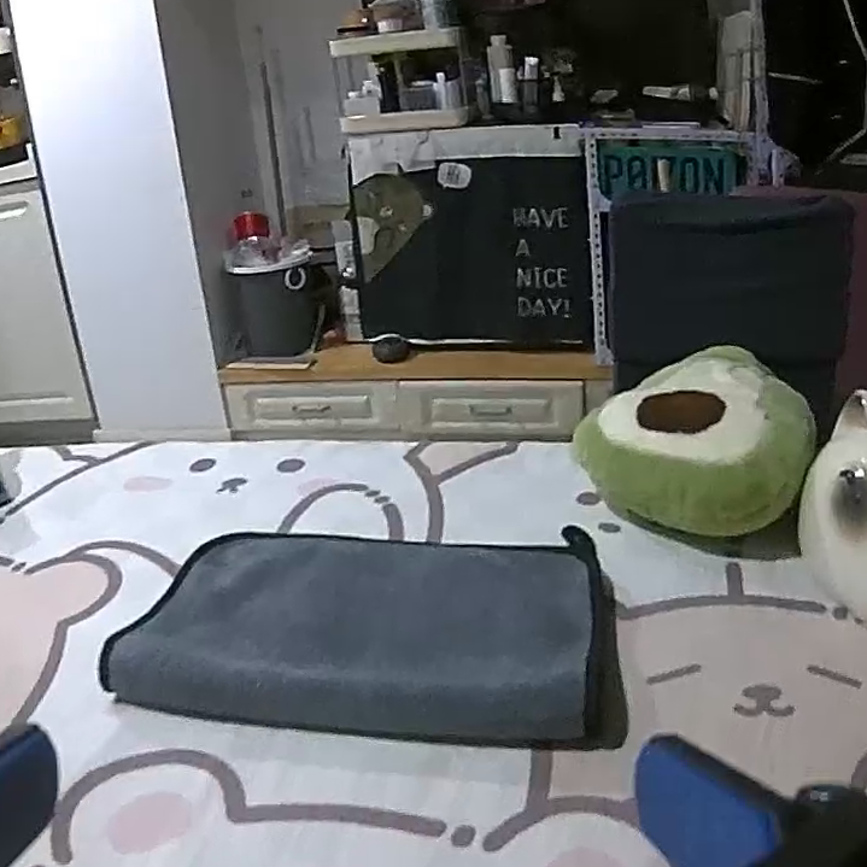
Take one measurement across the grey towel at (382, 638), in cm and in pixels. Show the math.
True size ≈ 30.4 cm
Opposite edges: (106, 644), (610, 634)
Apparent size = sqrt((610 - 106)^2 + (644 - 634)^2) = 504 px
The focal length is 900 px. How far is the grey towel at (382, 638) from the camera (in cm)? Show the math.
Distance = focal length * true size / apparent size = 900 * 30.4 / 504 = 54.3 cm
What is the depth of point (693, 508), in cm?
57.3
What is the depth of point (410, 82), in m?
2.060
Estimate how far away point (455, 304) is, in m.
2.276
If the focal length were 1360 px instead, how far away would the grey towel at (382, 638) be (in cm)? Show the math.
Distance = focal length * true size / apparent size = 1360 * 30.4 / 504 = 82.0 cm
